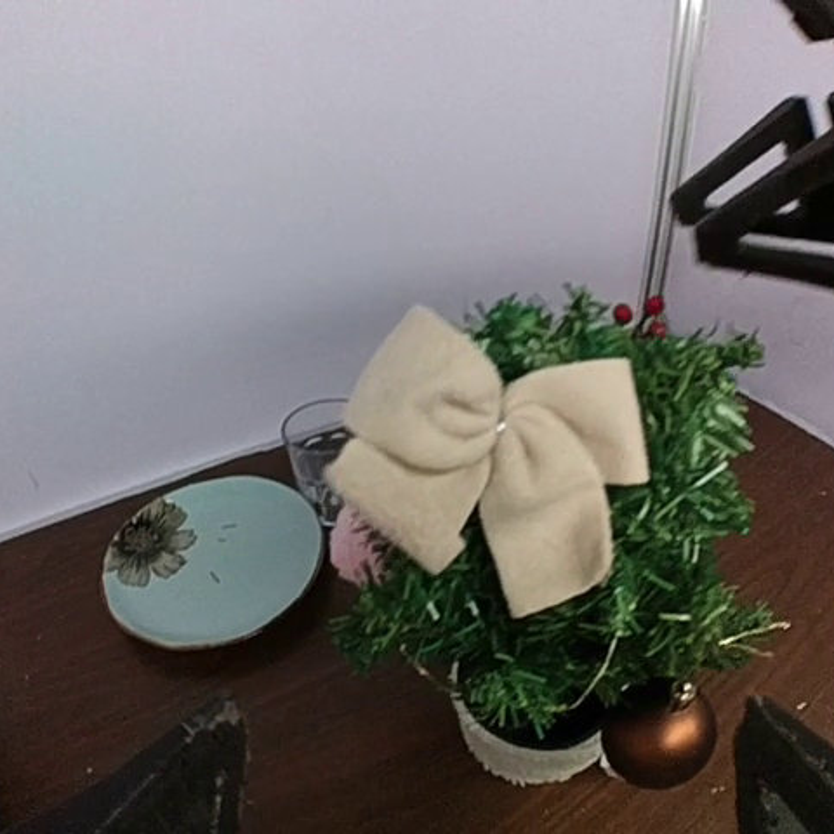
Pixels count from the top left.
If y counts upward from the bottom of the image, does max(y of the glossy copper-brown ball, y of the beige felt bow) equal the y of the glossy copper-brown ball?
Answer: no
Which edge should a side-to-side scan start from, right or left, if the glossy copper-brown ball is meant to come after the beige felt bow?
Answer: left
Swinging the camera to the left, is the glossy copper-brown ball lost from view earlier or later than the middle of the current shot?
Answer: earlier
